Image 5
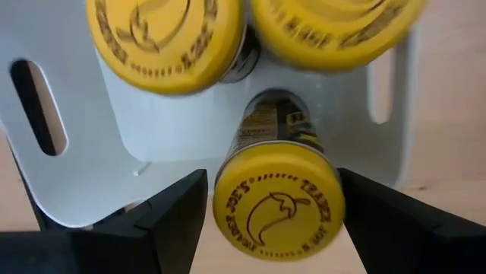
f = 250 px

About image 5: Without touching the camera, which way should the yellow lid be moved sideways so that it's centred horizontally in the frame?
right
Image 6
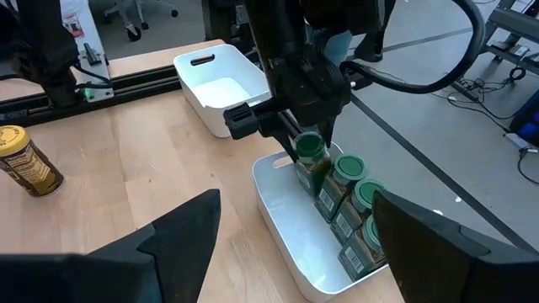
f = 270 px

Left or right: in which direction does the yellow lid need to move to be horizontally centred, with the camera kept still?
right
